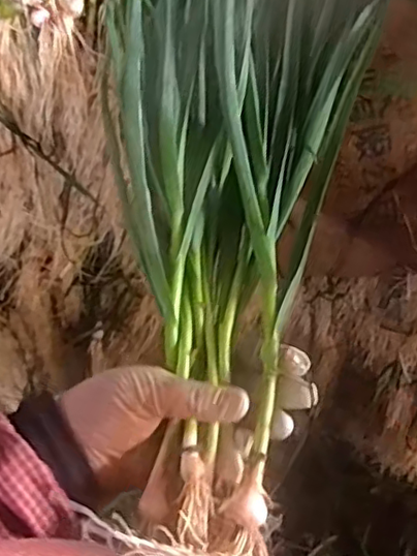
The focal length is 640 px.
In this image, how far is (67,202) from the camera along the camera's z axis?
0.555 meters

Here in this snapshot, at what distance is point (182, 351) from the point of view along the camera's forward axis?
382mm

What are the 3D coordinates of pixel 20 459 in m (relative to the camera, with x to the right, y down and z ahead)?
(-0.102, 0.097, 0.347)

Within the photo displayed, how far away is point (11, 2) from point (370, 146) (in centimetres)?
28.7

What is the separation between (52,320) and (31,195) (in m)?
0.136

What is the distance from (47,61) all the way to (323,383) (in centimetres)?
42.2

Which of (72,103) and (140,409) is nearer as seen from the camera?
(140,409)

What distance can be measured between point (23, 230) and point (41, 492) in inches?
12.81

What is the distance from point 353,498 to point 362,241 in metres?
0.474

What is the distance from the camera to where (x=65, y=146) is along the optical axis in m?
0.521

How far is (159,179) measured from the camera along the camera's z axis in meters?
0.412

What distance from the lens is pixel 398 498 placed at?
33.17 inches

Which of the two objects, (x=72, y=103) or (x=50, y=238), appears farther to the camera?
(x=50, y=238)

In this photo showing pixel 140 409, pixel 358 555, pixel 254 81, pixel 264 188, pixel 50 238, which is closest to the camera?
pixel 140 409

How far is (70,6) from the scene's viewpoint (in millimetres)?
485

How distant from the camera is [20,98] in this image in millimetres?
497

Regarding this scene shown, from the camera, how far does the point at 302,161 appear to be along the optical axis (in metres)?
0.427

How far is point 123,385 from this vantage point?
36.4 centimetres

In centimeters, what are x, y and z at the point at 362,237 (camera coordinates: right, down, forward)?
(12.2, -3.2, 50.1)

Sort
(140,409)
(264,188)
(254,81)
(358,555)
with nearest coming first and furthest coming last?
(140,409)
(264,188)
(254,81)
(358,555)

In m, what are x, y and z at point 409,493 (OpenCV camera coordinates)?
(0.264, 0.282, 0.845)

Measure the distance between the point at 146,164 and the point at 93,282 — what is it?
0.229m
